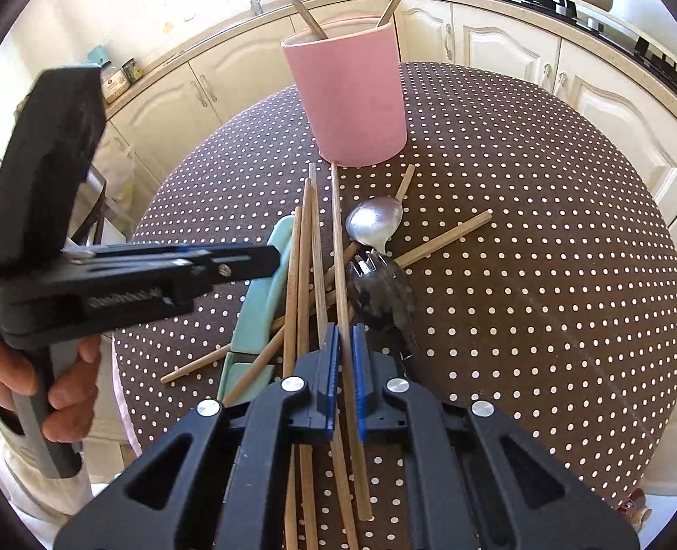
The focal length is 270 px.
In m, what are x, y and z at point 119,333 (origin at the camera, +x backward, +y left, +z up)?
(-0.190, 0.205, -0.057)

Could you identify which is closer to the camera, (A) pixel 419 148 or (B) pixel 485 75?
(A) pixel 419 148

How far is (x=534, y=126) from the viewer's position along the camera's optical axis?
0.190 meters

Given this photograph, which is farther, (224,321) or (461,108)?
(461,108)

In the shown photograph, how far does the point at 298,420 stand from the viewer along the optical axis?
0.070 m

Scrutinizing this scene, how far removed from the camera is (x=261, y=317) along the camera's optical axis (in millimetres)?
150

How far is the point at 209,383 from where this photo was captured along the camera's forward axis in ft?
0.500

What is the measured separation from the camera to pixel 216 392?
0.148m

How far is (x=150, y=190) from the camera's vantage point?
1111 mm

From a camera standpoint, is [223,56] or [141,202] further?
[141,202]

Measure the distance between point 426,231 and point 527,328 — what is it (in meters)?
0.087

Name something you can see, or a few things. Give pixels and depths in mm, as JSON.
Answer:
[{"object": "metal spoon", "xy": [375, 225], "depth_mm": 155}, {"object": "teal-handled knife", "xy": [259, 300], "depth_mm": 153}, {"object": "pink cup", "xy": [352, 96], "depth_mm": 148}, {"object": "dark fork", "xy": [381, 292], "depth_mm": 133}]

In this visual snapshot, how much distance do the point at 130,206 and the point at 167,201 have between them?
128.3 cm

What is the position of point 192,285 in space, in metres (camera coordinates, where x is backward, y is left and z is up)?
(-0.098, 0.058, -0.005)

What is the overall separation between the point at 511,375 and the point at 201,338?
0.192 meters

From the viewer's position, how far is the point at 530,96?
0.214 m

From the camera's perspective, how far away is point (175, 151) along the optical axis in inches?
39.47

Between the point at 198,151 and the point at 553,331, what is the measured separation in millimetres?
405
